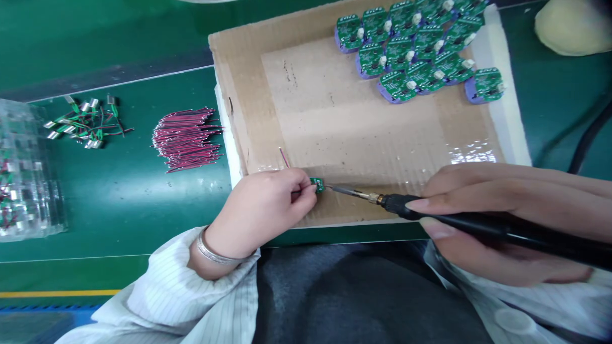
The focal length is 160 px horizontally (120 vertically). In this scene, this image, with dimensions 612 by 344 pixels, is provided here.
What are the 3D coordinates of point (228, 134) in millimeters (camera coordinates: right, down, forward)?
(-109, -71, 208)

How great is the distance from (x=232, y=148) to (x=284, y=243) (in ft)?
0.629

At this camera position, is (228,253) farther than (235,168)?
No

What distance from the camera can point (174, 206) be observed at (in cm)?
21.1

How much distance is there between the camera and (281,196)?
0.130 metres

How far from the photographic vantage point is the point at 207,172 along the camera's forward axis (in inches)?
8.34

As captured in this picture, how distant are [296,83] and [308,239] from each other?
0.279 m

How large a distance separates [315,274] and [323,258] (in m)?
0.026

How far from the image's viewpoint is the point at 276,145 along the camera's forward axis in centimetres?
20.7

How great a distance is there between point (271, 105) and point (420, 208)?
0.698 feet

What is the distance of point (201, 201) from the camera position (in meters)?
0.212

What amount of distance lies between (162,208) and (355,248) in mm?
295

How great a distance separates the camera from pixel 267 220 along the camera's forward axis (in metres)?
0.126

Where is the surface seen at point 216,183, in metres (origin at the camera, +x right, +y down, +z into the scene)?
(-0.131, 0.022, 0.212)

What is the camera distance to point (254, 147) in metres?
0.207

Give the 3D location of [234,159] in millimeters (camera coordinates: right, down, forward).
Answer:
(-100, -23, 208)

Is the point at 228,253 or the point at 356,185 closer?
the point at 228,253

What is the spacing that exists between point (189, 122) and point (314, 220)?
0.244m

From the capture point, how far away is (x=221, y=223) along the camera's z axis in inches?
5.10

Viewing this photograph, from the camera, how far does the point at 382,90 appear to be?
20.6 centimetres
